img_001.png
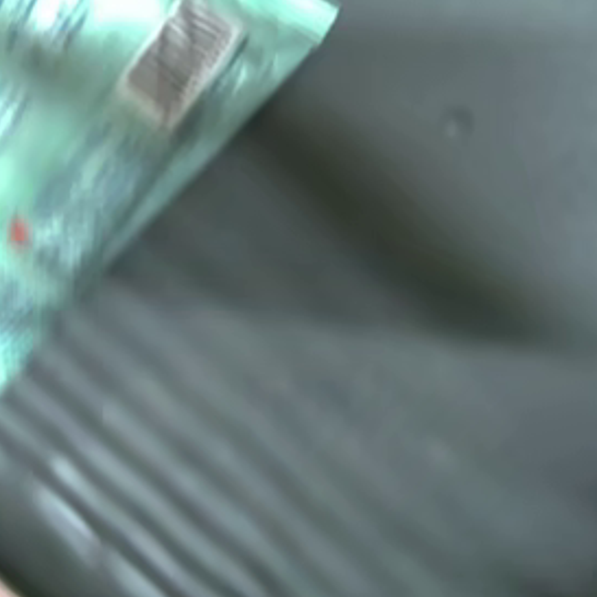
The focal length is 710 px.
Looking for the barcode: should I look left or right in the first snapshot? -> Left
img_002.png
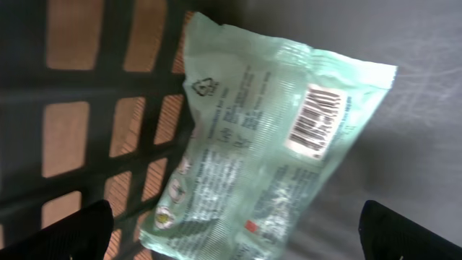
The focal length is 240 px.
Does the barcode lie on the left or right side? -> Right
